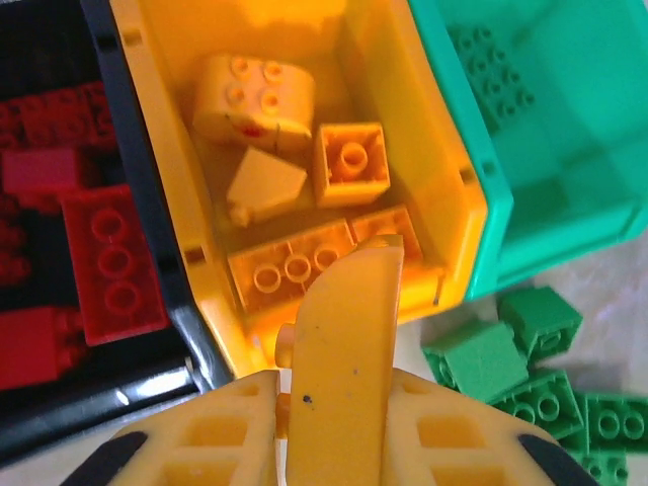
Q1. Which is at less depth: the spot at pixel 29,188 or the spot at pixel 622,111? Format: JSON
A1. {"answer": "spot at pixel 29,188"}

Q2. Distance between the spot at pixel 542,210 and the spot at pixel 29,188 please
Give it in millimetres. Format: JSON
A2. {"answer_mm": 286}

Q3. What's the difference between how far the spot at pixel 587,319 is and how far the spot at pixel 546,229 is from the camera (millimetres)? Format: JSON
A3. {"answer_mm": 45}

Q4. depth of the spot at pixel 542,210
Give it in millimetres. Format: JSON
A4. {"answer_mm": 256}

